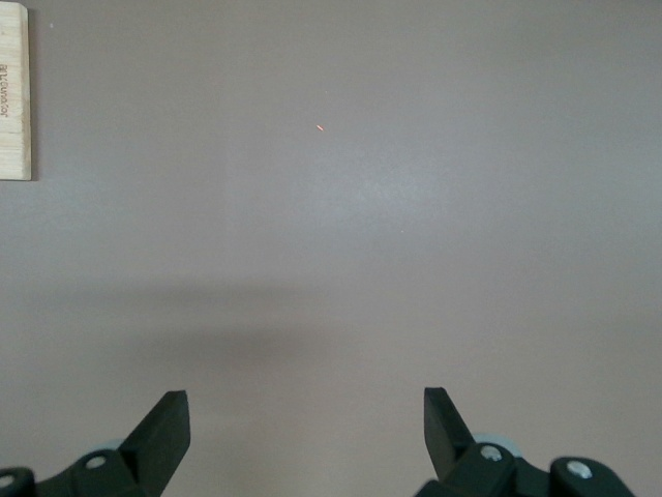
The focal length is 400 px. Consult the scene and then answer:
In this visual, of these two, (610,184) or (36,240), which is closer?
(36,240)

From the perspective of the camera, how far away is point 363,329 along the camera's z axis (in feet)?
1.986

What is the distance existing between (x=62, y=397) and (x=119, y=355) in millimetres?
105

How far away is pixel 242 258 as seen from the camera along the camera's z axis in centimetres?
58.9

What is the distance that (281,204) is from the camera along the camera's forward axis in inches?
23.09

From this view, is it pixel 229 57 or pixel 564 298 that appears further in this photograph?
pixel 564 298

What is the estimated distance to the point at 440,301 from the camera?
60.8 cm

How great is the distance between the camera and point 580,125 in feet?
1.968

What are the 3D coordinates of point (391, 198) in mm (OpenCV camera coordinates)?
(86, -77, 594)

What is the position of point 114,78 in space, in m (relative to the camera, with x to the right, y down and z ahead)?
(-0.311, -0.244, 0.562)

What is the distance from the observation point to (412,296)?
60.6cm

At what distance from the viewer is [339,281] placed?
1.963 feet

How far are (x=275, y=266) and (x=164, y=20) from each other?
0.383 meters

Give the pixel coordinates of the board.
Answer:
[11,93]

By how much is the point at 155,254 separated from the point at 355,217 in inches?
11.68

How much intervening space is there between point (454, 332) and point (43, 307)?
611 millimetres

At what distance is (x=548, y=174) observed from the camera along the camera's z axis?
60.3cm

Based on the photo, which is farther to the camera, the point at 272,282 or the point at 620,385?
the point at 620,385
